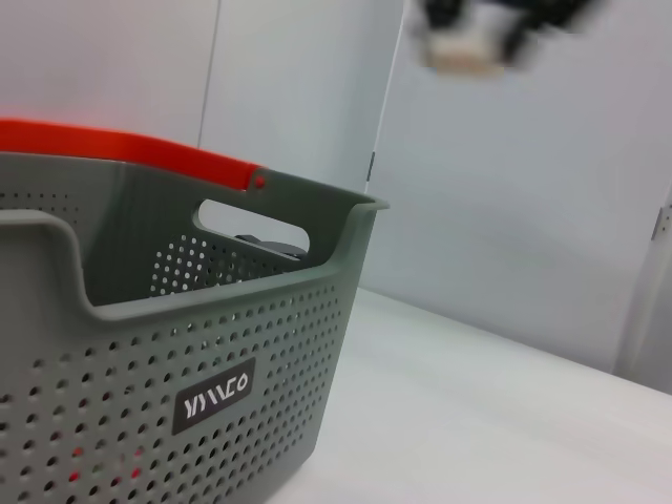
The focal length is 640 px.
How far apart are pixel (357, 437) and pixel (223, 78) in real space, point to point? roughly 366 mm
Does the gap between the lens and pixel (382, 147) exceed 390 mm? Yes
Estimate the distance between the camera and pixel (324, 316). Roughly 394 mm.
What is the depth value of pixel (659, 442)? Estimated at 624 mm.
